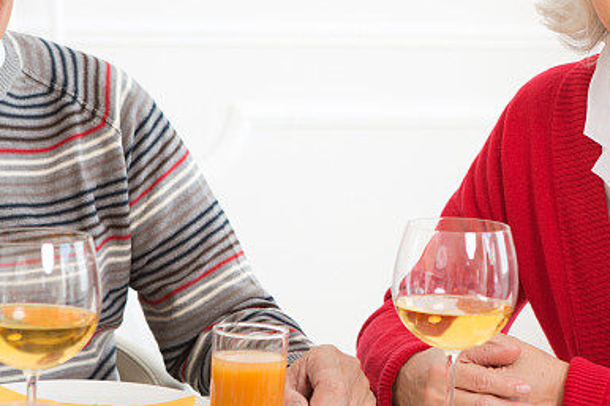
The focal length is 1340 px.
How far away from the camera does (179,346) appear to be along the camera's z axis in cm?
190

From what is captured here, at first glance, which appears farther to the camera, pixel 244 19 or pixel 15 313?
pixel 244 19

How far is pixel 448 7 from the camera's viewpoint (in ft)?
10.9

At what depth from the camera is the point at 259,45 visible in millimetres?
3192

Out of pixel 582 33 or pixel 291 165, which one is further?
pixel 291 165

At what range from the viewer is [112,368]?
1.93 m

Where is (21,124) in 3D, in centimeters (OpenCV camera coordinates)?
(-39, -11, 186)

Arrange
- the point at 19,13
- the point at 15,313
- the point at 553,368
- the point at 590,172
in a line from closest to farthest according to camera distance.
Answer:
1. the point at 15,313
2. the point at 553,368
3. the point at 590,172
4. the point at 19,13

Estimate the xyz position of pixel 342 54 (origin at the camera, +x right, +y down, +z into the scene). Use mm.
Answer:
(90, -361, 3249)

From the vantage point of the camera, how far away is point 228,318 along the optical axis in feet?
6.01

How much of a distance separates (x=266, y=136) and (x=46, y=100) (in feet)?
4.52

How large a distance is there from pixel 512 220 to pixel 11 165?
70 centimetres

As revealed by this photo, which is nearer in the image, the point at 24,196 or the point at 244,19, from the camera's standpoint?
the point at 24,196

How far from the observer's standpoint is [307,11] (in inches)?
127

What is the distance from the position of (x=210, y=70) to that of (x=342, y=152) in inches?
15.0

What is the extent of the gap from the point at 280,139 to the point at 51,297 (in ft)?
7.03

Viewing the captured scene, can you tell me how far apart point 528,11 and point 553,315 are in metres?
1.64

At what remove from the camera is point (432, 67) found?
3.32 meters

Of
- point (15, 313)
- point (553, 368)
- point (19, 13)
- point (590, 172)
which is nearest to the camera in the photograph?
point (15, 313)

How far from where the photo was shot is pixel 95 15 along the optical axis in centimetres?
310

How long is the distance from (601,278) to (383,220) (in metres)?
1.59

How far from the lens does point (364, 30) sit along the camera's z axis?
324 cm

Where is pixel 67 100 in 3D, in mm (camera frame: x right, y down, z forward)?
(-333, -144, 1889)
